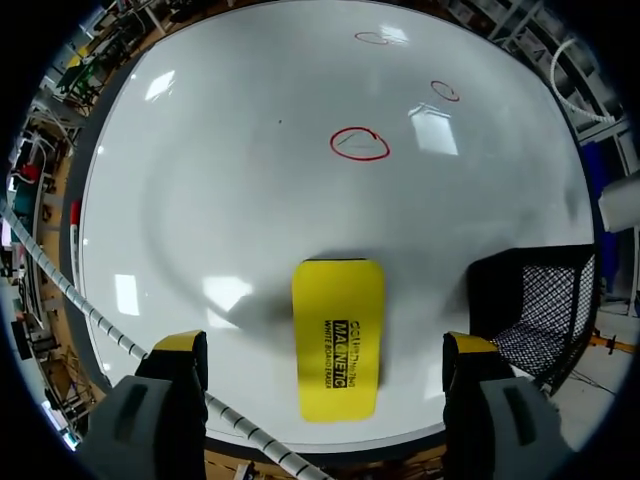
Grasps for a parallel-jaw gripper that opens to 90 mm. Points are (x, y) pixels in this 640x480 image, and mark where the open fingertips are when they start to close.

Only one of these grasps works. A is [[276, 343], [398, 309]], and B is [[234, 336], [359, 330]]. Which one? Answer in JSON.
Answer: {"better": "A", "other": "finger_hits_object"}

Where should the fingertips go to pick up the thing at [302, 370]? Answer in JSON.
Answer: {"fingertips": [[283, 342], [389, 340]]}

